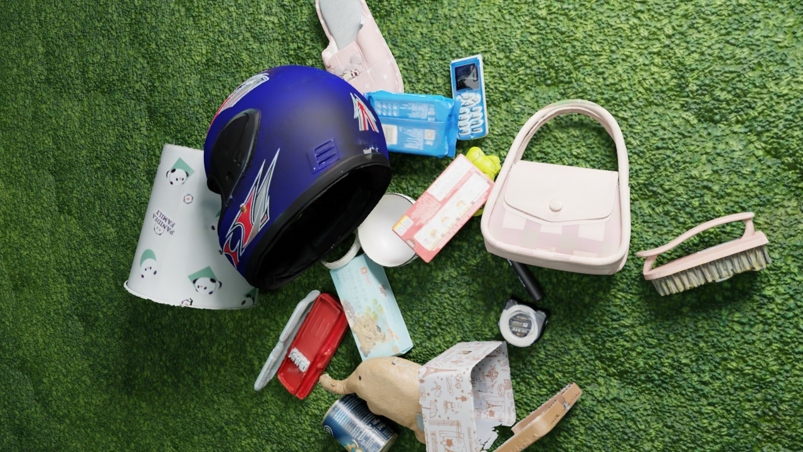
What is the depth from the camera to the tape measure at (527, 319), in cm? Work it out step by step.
Opposite edges: (500, 316), (543, 332)
Physical span across the line of sight ≈ 6.8 cm
Apparent span = √((543 - 500)² + (332 - 316)²) = 46 px
Focal length ≈ 580 px
Depth = focal length · physical span / apparent span = 580 · 6.8 / 46 = 85.7 cm
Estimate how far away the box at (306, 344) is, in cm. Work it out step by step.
Opposite edges: (315, 290), (260, 389)
Physical span across the line of sight ≈ 19.6 cm
Apparent span = √((315 - 260)² + (389 - 290)²) = 113 px
Depth = focal length · physical span / apparent span = 580 · 19.6 / 113 = 100.6 cm
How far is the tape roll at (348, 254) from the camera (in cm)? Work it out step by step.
Opposite edges: (324, 266), (359, 235)
Physical span across the line of sight ≈ 7.9 cm
Apparent span = √((359 - 324)² + (266 - 235)²) = 47 px
Depth = focal length · physical span / apparent span = 580 · 7.9 / 47 = 97.5 cm
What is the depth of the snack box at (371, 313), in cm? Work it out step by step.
Opposite edges: (357, 255), (395, 356)
Physical span across the line of sight ≈ 17.9 cm
Apparent span = √((395 - 357)² + (356 - 255)²) = 108 px
Depth = focal length · physical span / apparent span = 580 · 17.9 / 108 = 96.1 cm
